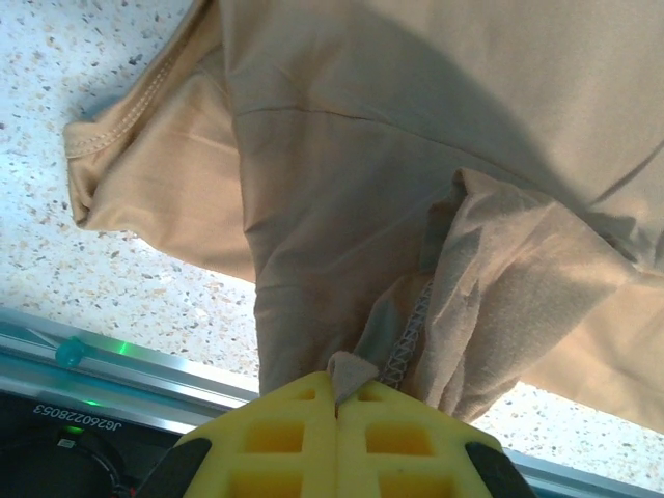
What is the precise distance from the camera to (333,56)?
0.537 ft

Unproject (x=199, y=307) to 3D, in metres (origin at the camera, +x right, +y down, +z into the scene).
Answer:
(-0.069, 0.031, 0.209)

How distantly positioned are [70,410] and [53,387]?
0.052ft

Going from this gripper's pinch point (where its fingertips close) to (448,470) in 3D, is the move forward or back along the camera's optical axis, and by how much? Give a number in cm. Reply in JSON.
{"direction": "back", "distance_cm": 3.6}

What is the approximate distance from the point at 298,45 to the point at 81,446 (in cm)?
22.9

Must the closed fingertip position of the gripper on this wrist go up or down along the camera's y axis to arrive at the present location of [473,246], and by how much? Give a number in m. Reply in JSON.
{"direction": "up", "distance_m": 0.035}

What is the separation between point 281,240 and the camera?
0.173 meters

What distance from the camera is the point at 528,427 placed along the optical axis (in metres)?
0.265

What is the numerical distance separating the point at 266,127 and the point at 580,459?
0.304 meters

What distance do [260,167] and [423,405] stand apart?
0.127m

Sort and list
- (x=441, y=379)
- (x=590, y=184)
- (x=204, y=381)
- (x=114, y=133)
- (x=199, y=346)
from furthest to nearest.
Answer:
(x=204, y=381) → (x=199, y=346) → (x=590, y=184) → (x=114, y=133) → (x=441, y=379)

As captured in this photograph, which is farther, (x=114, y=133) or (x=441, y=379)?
(x=114, y=133)

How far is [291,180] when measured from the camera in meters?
0.175

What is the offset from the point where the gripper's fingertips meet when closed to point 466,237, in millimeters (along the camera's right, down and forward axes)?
(37, -37, 21)

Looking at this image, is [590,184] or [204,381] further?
[204,381]

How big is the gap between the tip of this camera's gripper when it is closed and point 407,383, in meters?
0.019

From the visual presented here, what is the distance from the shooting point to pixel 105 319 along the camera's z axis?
0.677ft

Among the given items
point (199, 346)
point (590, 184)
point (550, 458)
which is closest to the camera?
point (590, 184)

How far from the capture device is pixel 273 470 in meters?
0.057

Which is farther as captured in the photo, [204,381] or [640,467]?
[640,467]

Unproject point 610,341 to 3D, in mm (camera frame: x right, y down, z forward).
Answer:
(161, 54, 231)

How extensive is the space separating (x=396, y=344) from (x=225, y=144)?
12.2cm

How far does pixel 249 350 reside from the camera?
22.1 centimetres

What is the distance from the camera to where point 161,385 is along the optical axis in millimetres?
242

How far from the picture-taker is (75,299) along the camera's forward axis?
0.201m

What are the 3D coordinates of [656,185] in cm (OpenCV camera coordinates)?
(15.2, -3.0, 18.7)

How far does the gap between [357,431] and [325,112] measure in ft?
0.446
